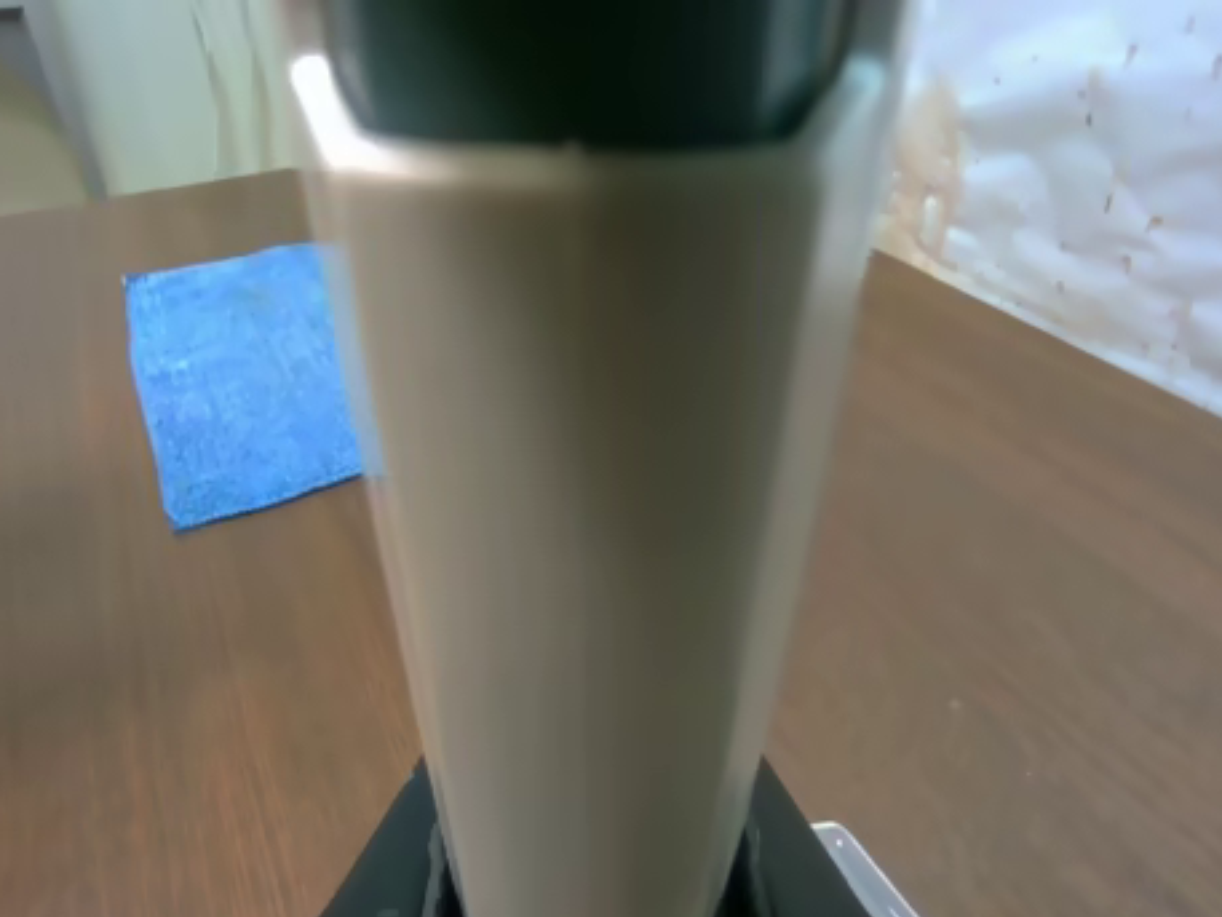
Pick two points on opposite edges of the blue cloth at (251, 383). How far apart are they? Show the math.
True size ~ 10.5 cm
Endpoints: (142, 405), (336, 366)
Size in the image = sqrt((336 - 142)**2 + (405 - 366)**2) = 198 px
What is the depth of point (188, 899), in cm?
25.6
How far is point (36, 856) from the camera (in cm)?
26.8
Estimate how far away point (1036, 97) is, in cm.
49.8
